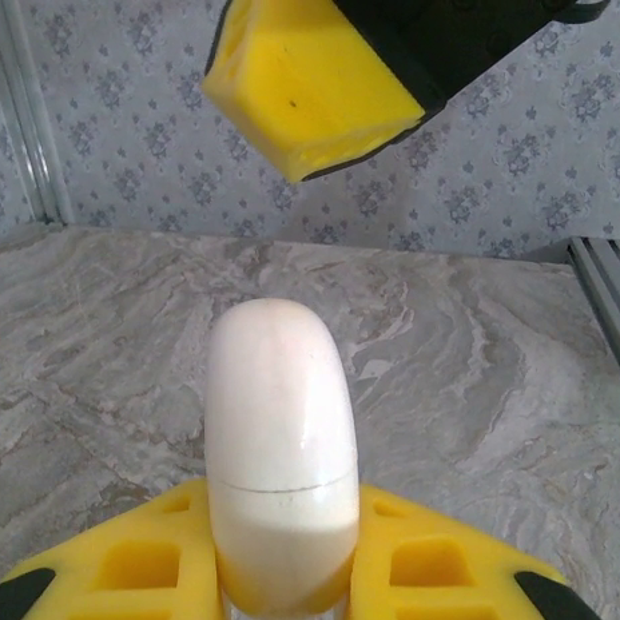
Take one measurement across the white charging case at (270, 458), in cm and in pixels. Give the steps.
Real span ≈ 2.0 cm
Edge pixels: (206, 464), (357, 452)
Span in pixels = √((357 - 206)² + (464 - 452)²) = 151 px
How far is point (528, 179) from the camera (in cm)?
62.3
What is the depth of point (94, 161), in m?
0.752
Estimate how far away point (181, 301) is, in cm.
54.4
